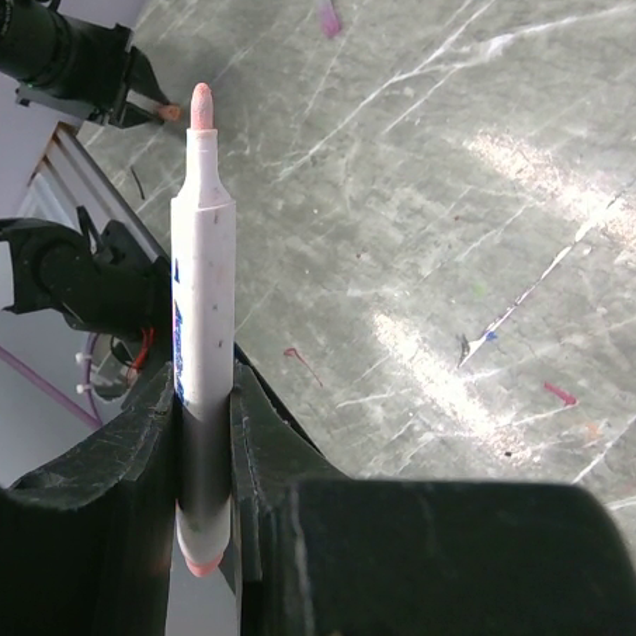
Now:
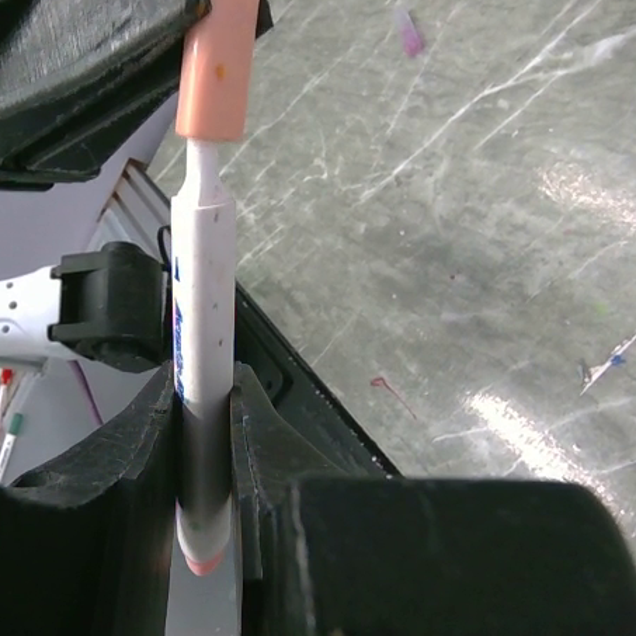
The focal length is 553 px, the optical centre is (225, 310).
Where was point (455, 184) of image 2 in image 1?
[364, 167]
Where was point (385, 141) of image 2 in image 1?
[303, 120]
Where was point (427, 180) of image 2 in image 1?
[339, 161]
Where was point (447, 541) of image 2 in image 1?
on the gripper
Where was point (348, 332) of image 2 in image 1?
[265, 304]
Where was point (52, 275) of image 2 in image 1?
moved
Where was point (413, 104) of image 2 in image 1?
[329, 86]
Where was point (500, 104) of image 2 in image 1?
[406, 92]
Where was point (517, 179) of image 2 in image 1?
[417, 165]
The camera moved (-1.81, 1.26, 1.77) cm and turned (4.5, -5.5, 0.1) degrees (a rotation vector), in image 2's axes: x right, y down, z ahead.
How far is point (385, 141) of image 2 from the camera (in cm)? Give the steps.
Match in image 1: (303, 120)
Lens distortion: small
Corrected for the turn = (303, 120) rotated by (-4.5, 5.5, -0.1) degrees = (355, 164)
Shift in x = 355 - 385 = -30 px
Pixels from centre = 355 - 225 = 130 px
Depth = (focal length · move right - pixels from centre · move ahead) / shift = (553 · (-1.81) - 130 · 1.77) / (-30) = (-1000.93 - 230.1) / (-30) = -1231.03 / (-30) = 41.0 cm
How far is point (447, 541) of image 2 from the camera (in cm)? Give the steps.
Match in image 1: it moves with the camera, so can't triangulate
Estimated depth ≈ 3.1 cm
